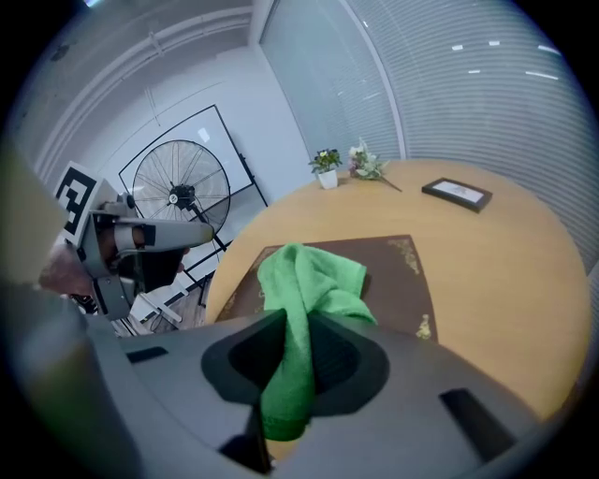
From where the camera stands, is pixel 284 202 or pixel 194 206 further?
pixel 194 206

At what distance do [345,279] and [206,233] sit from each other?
158 millimetres

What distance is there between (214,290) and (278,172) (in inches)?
59.55

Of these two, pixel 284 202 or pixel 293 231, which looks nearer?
pixel 293 231

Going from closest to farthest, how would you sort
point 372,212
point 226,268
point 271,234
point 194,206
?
1. point 372,212
2. point 226,268
3. point 271,234
4. point 194,206

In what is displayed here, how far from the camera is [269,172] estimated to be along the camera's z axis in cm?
147.4

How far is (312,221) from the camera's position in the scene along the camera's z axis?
1.203ft

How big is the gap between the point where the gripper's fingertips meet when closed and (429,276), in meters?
0.17

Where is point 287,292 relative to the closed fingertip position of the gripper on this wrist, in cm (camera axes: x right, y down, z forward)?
(-0.4, -1.1, 0.4)

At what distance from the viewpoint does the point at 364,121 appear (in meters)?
0.68

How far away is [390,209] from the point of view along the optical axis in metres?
0.28

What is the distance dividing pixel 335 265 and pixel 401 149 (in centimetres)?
86.6

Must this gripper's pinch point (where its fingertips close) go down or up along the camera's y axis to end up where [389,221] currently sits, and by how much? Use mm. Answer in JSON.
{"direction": "up", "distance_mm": 92}

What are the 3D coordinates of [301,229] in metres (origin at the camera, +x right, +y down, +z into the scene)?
(0.001, -0.028, 0.349)

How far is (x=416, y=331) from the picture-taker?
2.97 inches

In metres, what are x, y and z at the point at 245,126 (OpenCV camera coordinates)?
(-0.587, -1.209, 1.197)

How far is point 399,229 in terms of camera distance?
22.4 centimetres

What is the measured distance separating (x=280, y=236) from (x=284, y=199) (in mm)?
334

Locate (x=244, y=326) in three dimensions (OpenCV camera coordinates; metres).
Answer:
(-0.032, 0.049, 0.071)

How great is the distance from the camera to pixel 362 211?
12.37 inches

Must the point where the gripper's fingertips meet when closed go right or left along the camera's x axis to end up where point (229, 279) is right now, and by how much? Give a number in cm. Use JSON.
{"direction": "left", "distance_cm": 15.3}

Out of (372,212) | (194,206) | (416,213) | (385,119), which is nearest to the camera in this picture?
(416,213)

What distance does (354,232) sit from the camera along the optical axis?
0.27m

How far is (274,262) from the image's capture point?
0.13 meters

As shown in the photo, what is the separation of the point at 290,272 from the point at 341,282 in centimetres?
4.7

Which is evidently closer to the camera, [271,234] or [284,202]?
[271,234]

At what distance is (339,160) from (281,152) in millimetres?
1217
